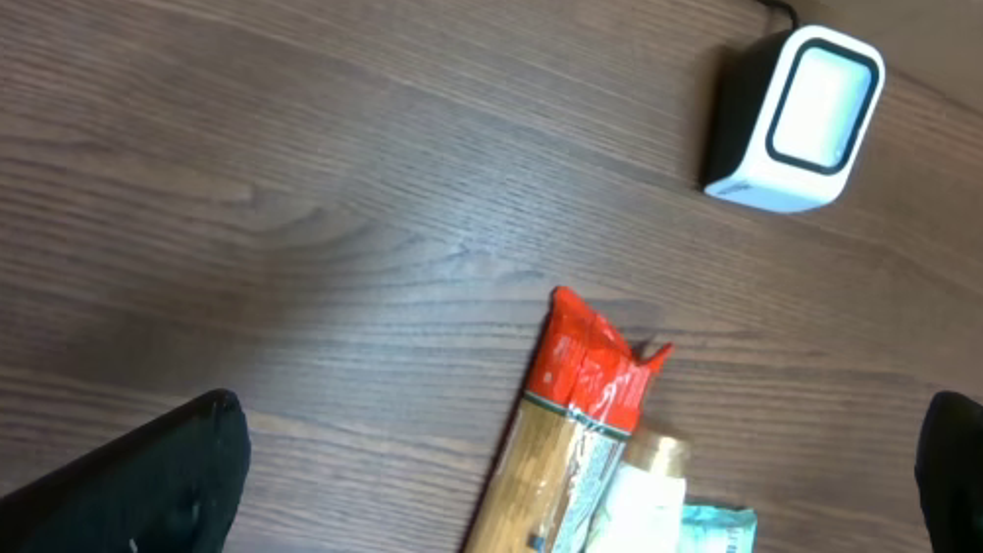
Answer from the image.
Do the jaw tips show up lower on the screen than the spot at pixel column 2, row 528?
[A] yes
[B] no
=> B
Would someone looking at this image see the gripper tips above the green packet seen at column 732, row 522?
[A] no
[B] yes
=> B
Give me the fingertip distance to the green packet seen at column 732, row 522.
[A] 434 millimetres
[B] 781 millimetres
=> A
